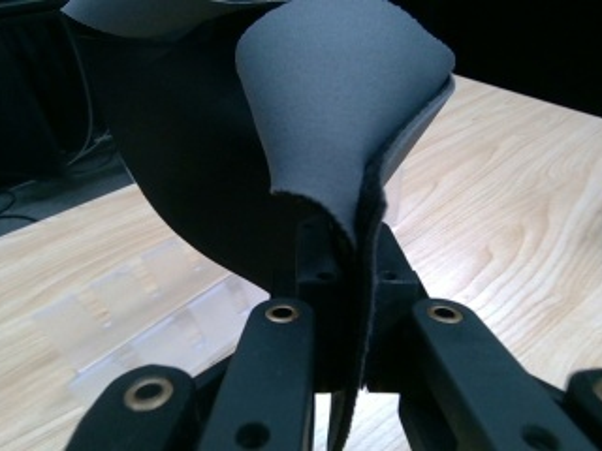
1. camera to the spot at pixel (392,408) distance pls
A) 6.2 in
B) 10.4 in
B)
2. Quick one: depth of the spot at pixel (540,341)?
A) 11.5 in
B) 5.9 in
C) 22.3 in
A)
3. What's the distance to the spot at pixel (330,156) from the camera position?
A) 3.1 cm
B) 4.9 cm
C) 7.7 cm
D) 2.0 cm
C)
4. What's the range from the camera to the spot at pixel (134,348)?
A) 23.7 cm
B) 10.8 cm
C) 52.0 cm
A)
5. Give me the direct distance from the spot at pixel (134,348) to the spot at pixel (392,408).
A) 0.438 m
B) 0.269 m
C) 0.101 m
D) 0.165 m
D)
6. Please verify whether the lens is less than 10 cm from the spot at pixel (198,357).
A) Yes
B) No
B)
